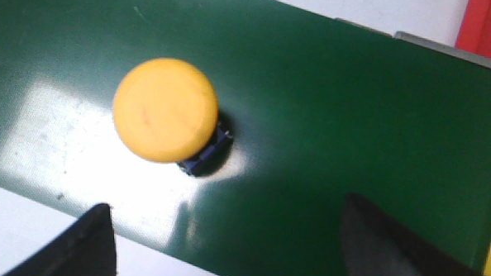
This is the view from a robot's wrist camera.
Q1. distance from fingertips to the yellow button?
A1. 0.052 metres.

